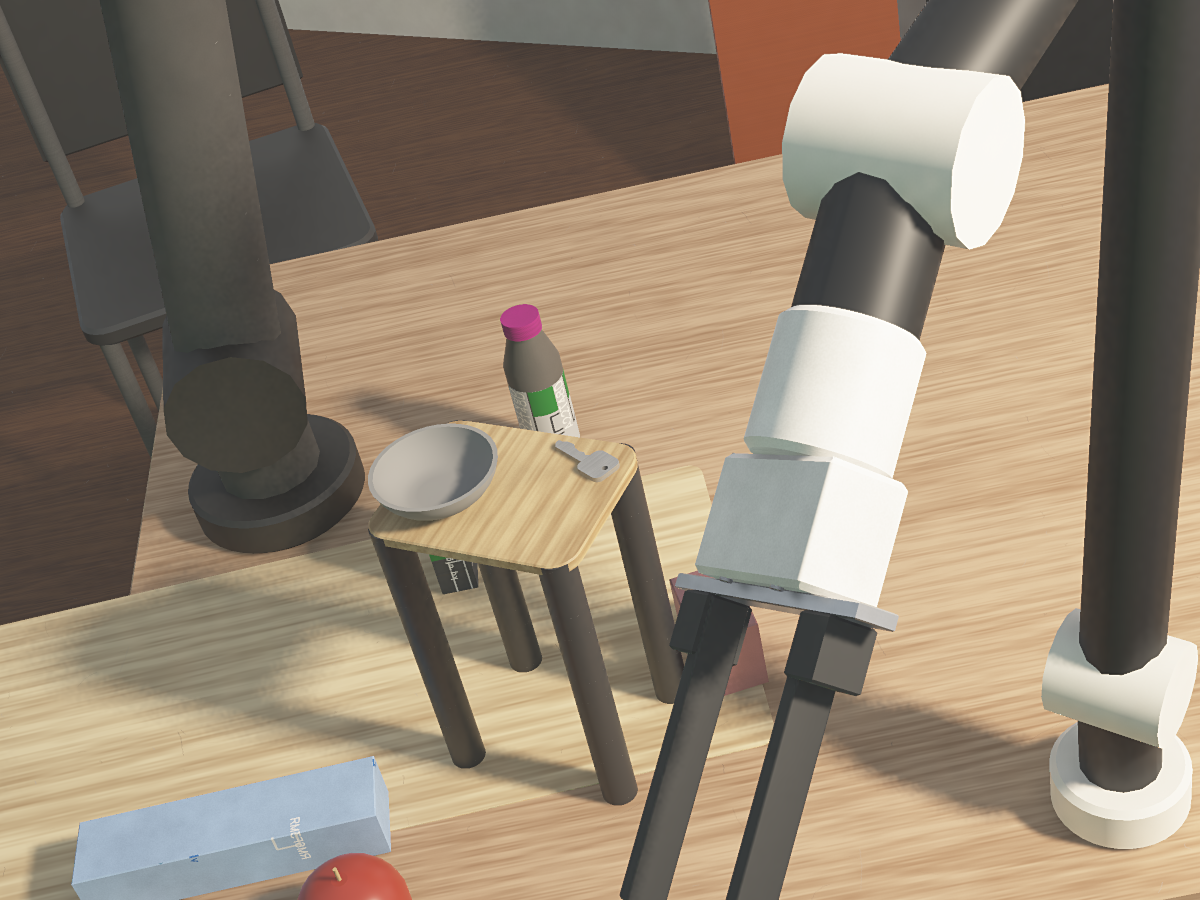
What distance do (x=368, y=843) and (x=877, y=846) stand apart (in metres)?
0.325

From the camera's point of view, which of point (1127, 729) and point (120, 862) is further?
point (120, 862)

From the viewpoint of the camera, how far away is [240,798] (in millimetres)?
1164

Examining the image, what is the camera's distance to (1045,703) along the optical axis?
1.019 meters

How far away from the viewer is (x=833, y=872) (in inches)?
42.56

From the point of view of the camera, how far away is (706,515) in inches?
53.08

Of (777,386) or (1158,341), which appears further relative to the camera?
(1158,341)

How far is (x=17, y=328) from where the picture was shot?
3434mm

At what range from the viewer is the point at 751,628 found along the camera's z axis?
1.172m

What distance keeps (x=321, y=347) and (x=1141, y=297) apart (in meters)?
0.920

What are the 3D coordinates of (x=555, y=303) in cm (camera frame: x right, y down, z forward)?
(-4.0, -13.2, 160.5)

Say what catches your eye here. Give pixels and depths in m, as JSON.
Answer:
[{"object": "box", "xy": [234, 835], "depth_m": 1.141}, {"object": "key", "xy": [591, 463], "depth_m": 1.076}]

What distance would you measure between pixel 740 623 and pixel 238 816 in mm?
592

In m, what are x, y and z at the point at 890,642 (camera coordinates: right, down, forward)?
(0.198, 0.132, 1.216)

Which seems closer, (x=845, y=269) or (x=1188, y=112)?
(x=845, y=269)

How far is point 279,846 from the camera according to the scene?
1.138m

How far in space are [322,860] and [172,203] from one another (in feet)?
1.520

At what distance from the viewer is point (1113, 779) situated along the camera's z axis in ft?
3.408
